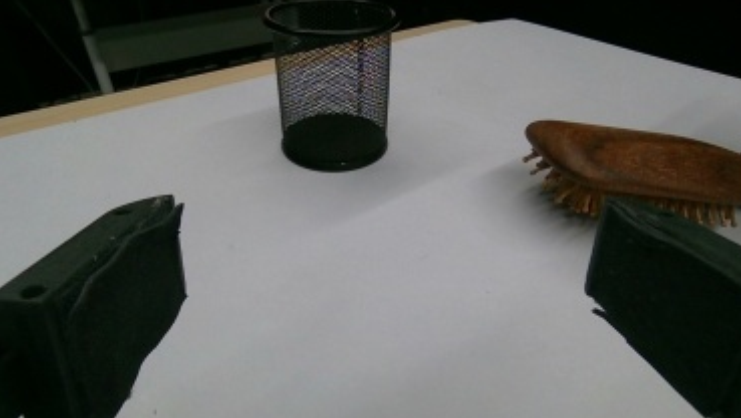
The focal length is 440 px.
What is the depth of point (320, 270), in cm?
23.9
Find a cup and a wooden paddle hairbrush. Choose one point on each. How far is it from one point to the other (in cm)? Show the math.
Cup: at (326, 147), depth ≈ 30.6 cm
Wooden paddle hairbrush: at (669, 169), depth ≈ 25.2 cm
Offset in the image plane ≈ 20.5 cm
Depth offset = 30.6 - 25.2 = 5.4 cm
Distance = sqrt(offset in the image plane^2 + depth offset^2) = sqrt(20.5^2 + 5.4^2) = 21.2 cm
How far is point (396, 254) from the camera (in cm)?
25.0
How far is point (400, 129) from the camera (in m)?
0.370
